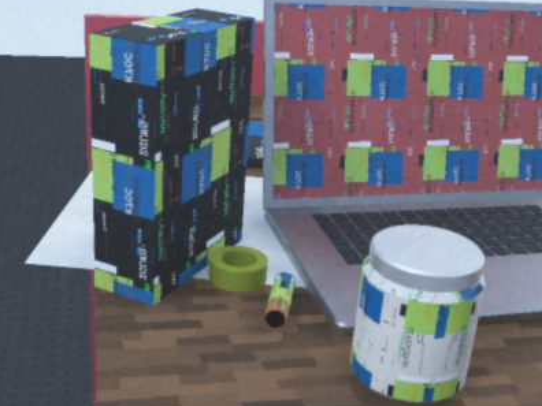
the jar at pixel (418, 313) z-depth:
537 millimeters
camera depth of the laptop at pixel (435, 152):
883 millimeters
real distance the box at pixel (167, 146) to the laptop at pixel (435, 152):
362 millimeters
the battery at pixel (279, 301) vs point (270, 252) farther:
point (270, 252)
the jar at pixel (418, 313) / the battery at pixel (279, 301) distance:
149 millimeters
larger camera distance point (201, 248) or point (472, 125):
point (472, 125)
